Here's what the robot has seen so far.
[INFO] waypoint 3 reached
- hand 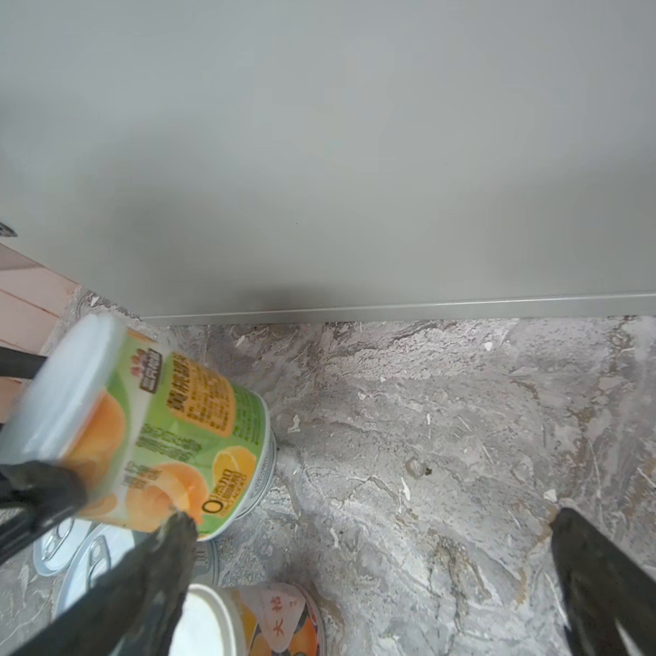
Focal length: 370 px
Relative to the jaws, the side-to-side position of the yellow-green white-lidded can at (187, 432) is 76 mm to the left.
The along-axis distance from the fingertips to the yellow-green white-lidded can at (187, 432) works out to 59 mm.
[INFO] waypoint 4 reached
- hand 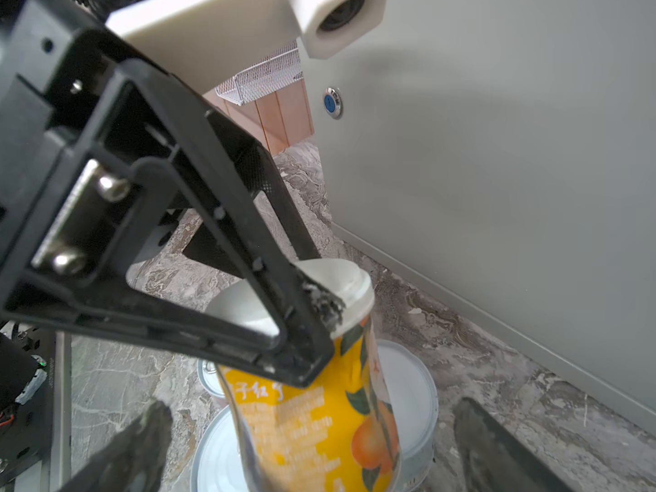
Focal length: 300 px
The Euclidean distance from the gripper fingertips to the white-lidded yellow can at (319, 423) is 5 mm.
